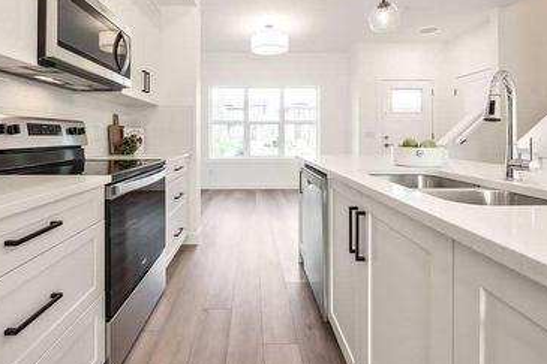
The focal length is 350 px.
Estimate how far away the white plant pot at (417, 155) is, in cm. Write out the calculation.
Edges: (392, 156), (448, 157)
Actual size ≈ 27.5 cm
Apparent size = sqrt((448 - 392)^2 + (157 - 156)^2) = 56 px
Depth = focal length * actual size / apparent size = 350 * 27.5 / 56 = 171.9 cm
